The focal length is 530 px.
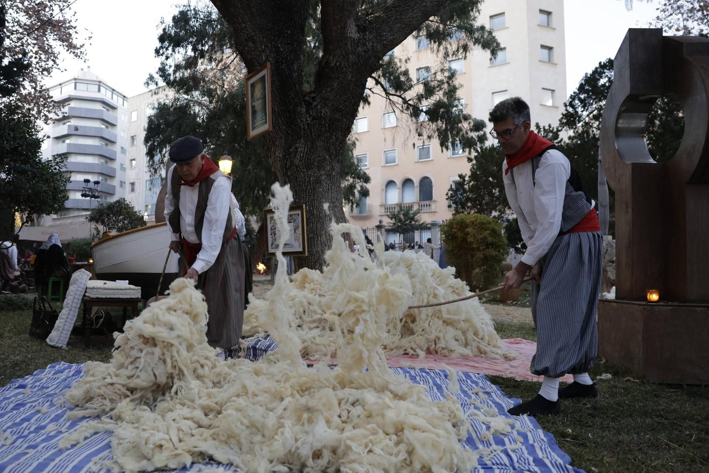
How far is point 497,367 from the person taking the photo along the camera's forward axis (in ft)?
16.8

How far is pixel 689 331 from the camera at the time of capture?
444cm

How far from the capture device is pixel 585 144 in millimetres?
18731

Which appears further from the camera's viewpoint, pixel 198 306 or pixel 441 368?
pixel 441 368

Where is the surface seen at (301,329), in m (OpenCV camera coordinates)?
(-0.59, 1.03, 5.82)

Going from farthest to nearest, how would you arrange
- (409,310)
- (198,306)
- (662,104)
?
(662,104) → (409,310) → (198,306)

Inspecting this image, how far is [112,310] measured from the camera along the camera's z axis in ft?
32.0

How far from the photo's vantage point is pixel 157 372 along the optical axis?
125 inches

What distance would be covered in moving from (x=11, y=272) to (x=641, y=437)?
15.6 m

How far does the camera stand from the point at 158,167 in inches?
817

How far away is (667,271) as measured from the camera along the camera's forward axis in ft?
16.0

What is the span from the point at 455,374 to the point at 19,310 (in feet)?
31.8

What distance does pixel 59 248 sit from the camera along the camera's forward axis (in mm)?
10884

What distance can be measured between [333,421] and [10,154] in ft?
35.8

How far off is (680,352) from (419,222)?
3221 cm

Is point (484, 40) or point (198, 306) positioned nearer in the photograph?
point (198, 306)

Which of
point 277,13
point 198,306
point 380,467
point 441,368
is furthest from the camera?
point 277,13

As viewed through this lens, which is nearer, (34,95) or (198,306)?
(198,306)

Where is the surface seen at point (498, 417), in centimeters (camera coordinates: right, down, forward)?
(84, 105, 310)

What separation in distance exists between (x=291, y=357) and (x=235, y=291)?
167 centimetres

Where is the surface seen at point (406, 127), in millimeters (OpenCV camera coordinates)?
(1252, -2627, 12815)

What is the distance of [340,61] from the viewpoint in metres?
7.29

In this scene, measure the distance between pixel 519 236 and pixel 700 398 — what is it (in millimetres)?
16299
